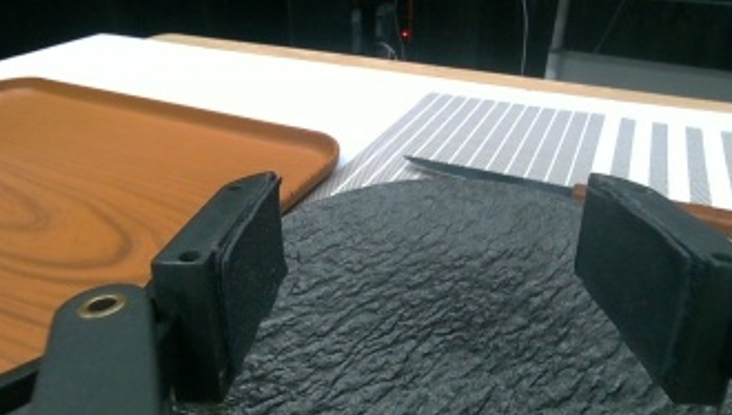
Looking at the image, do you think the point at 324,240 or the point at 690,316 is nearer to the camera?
the point at 690,316

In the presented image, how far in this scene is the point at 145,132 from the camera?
0.38 meters

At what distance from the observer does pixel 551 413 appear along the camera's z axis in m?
0.16

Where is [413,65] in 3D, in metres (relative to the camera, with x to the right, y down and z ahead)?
(0.057, -0.169, 0.566)

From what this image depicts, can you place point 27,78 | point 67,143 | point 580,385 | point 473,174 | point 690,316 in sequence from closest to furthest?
point 690,316 → point 580,385 → point 473,174 → point 67,143 → point 27,78

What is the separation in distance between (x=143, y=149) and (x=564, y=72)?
1.56 m

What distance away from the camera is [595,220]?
0.10 m

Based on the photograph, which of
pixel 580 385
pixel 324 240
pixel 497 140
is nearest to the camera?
pixel 580 385

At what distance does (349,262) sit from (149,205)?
0.463ft

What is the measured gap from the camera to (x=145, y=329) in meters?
0.06

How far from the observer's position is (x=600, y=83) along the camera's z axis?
155.5 cm

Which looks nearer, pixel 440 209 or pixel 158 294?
pixel 158 294

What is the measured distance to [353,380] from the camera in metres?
0.17

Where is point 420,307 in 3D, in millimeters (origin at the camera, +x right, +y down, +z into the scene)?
(23, 41, 201)

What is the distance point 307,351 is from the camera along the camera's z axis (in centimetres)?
18.2

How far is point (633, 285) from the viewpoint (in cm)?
8.3

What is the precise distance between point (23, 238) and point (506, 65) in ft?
5.46

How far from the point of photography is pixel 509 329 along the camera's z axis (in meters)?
0.19

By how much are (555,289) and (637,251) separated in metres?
0.13

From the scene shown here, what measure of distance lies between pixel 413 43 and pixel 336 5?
0.51 m

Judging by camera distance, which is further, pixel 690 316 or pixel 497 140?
pixel 497 140

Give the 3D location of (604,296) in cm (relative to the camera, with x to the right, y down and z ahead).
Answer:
(4.7, 1.7, 9.3)

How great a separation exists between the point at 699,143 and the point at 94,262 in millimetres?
385
